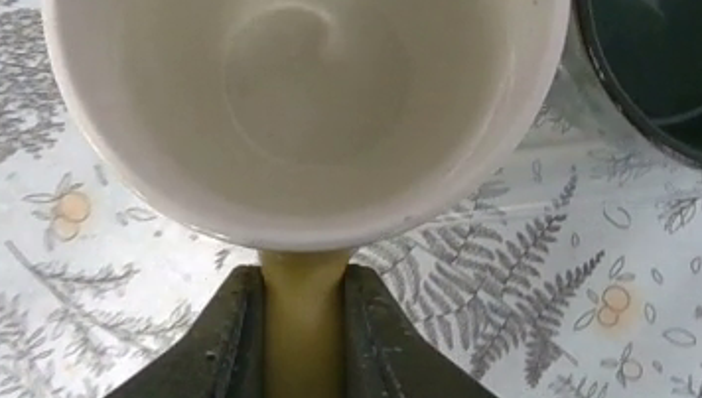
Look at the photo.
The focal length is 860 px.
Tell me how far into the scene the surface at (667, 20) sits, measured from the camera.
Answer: 26.1 centimeters
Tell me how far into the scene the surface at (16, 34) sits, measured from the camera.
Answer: 26.7 centimeters
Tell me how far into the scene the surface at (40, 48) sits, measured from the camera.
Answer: 26.7 centimeters
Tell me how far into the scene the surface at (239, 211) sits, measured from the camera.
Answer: 13.2 centimeters
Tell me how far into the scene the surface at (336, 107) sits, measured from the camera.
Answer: 17.3 centimeters
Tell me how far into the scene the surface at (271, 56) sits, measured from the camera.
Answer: 17.2 centimeters
